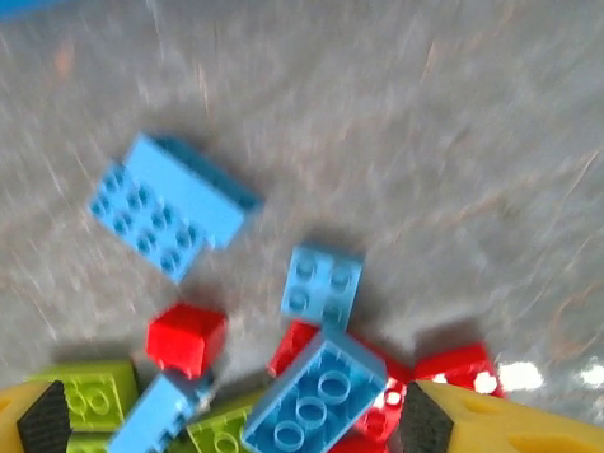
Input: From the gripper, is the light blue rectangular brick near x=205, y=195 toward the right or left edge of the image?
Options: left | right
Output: left
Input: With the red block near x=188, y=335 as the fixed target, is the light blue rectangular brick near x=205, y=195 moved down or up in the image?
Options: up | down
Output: down
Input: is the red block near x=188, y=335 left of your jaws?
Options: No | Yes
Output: Yes
